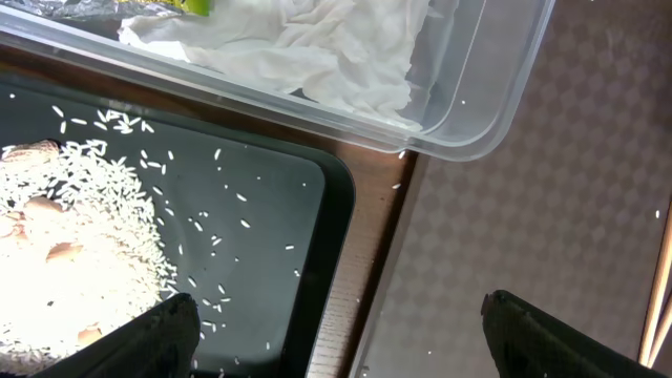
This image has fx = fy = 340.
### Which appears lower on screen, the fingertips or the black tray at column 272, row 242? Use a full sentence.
The fingertips are lower in the shot.

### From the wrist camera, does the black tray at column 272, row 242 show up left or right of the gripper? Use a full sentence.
Compared with the jaws, the black tray at column 272, row 242 is off to the left.

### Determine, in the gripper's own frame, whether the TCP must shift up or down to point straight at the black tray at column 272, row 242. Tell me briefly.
Go down.

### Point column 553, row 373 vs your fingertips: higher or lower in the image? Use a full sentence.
Point column 553, row 373 is lower in the image.

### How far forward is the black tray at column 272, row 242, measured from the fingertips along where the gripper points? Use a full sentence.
Moving straight along its axis, the tool tip reaches the level of the black tray at column 272, row 242 after 11.4cm.

